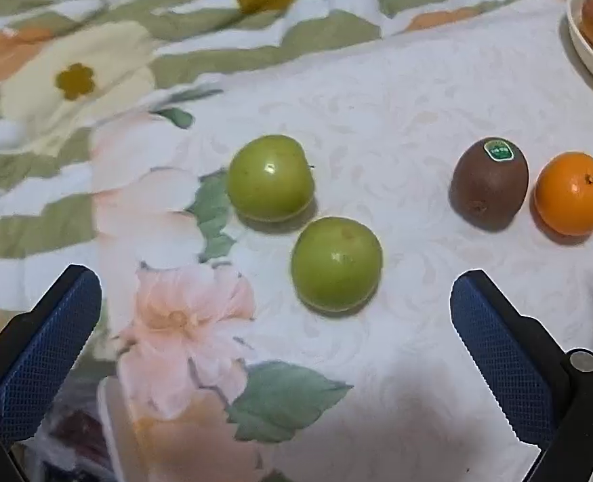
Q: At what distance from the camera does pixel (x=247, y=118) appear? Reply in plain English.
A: The range from the camera to pixel (x=247, y=118) is 12.2 in.
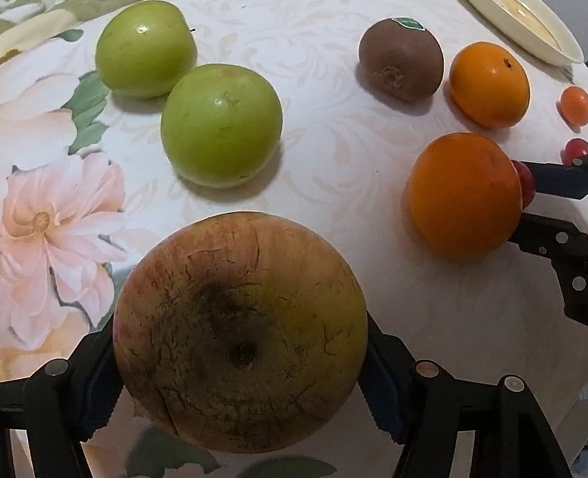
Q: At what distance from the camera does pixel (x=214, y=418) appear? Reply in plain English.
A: The range from the camera to pixel (x=214, y=418) is 2.6 in.
